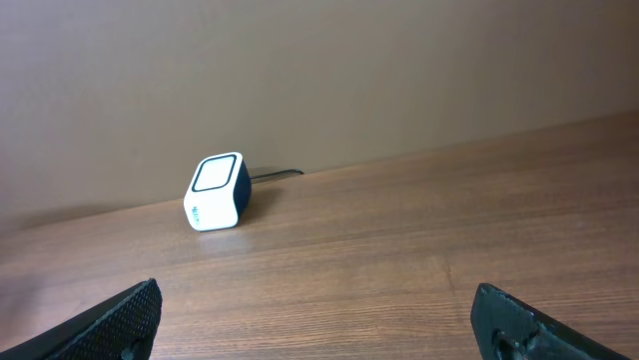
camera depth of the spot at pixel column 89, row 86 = 60.1 centimetres.
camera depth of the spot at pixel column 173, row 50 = 55.9 centimetres.
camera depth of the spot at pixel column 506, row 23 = 49.8 centimetres.
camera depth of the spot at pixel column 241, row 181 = 54.7 centimetres.
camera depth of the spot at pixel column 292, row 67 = 55.8 centimetres.
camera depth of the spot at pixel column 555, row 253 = 31.7 centimetres.
